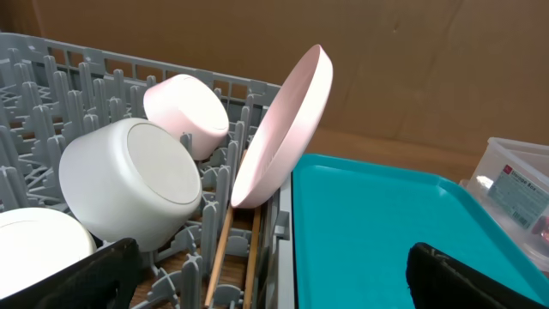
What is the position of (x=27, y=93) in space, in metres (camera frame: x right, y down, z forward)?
(-0.311, -0.077, 0.345)

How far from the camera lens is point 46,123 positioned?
301mm

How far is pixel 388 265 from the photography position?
12.36 inches

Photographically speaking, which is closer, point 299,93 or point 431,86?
point 299,93

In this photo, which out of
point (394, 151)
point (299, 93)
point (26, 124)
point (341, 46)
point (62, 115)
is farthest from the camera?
point (394, 151)

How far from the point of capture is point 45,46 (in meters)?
0.459

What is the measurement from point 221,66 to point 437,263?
0.544 m

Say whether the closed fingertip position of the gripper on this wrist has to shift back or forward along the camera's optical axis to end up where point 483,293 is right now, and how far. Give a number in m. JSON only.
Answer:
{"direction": "back", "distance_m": 0.032}

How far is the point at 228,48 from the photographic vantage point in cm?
53.9

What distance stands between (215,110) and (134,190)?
195 millimetres

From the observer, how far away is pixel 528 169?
1.226 feet

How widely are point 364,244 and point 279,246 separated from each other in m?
0.193

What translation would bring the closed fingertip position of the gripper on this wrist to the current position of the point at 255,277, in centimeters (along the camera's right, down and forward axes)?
(-1.7, 7.7, 15.7)

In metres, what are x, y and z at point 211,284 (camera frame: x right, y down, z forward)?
(-0.054, 0.109, 0.235)

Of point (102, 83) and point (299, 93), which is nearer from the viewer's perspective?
point (299, 93)

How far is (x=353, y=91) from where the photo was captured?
22.85 inches

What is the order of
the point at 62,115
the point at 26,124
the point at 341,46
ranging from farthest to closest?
the point at 341,46, the point at 62,115, the point at 26,124

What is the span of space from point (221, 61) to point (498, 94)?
1.915 ft

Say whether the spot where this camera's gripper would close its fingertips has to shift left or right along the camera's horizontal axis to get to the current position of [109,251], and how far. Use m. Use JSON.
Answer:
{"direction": "left", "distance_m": 0.047}

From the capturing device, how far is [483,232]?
402 mm

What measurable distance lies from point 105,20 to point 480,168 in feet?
2.362

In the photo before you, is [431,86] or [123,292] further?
[431,86]

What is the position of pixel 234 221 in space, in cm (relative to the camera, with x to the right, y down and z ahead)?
(-4.6, 7.4, 31.7)

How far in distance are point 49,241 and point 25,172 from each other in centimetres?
24.3

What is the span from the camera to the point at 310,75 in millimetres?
286

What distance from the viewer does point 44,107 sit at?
28.9cm

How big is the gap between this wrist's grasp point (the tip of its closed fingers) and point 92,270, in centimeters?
5.2
